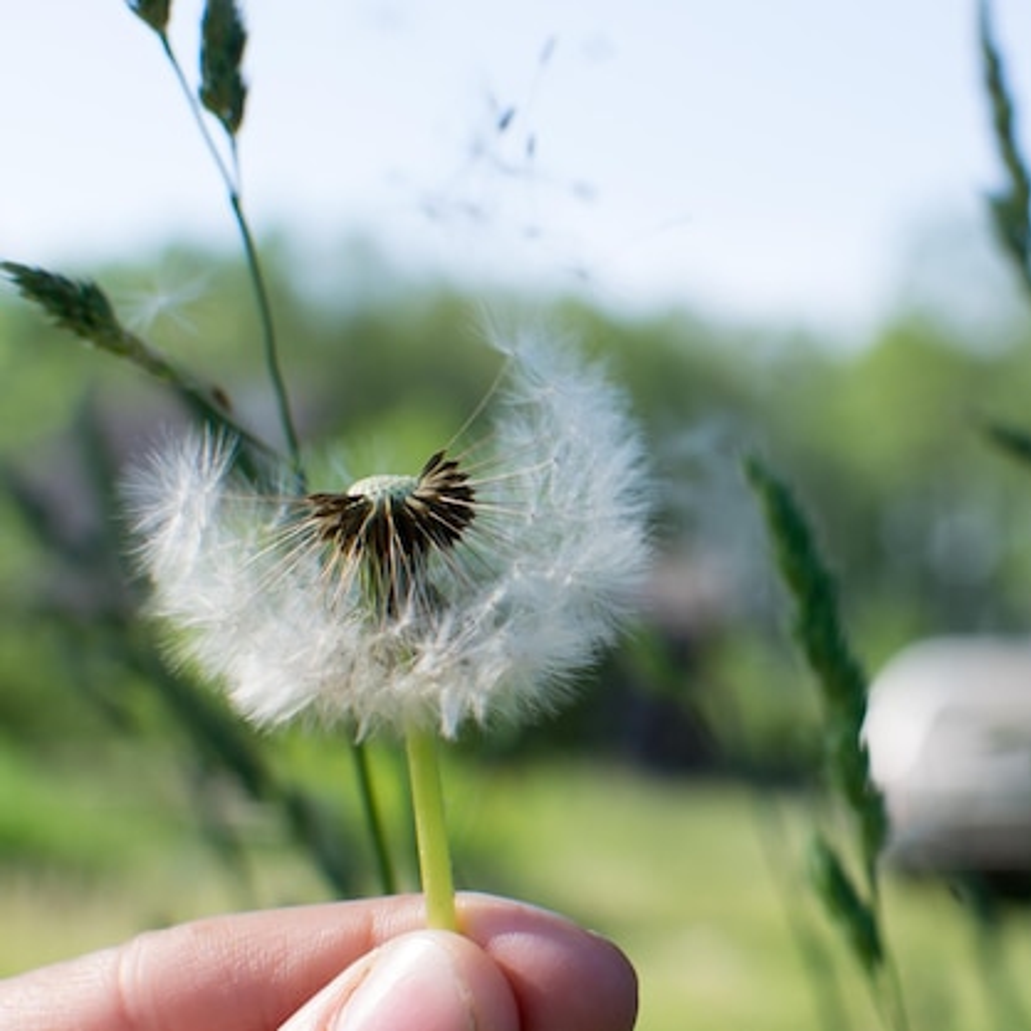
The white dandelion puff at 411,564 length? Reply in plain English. About 4.6 cm.
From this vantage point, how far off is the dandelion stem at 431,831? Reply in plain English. 20.4 cm from the camera.
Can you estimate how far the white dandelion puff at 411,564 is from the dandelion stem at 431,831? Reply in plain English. The distance is about 2.9 cm.
